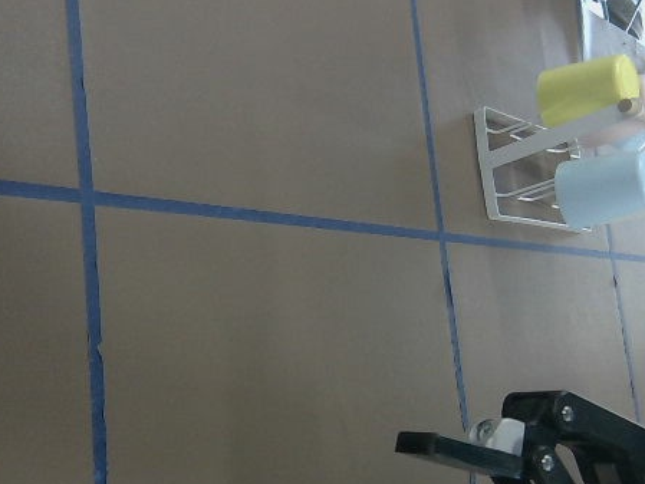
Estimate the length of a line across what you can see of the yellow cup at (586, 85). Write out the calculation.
Real size ≈ 5.3 cm
Edge pixels: (579, 63), (594, 110)
Size in the image = √((594 - 579)² + (110 - 63)²) = 49 px
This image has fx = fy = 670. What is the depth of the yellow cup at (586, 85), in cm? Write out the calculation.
Depth = focal length · real size / size in the image = 670 · 5.3 / 49 = 72.5 cm
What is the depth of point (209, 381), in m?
0.49
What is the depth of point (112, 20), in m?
0.49
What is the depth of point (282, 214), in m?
0.57
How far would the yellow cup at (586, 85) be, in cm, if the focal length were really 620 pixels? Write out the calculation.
Depth = focal length · real size / size in the image = 620 · 5.3 / 49 = 67.1 cm
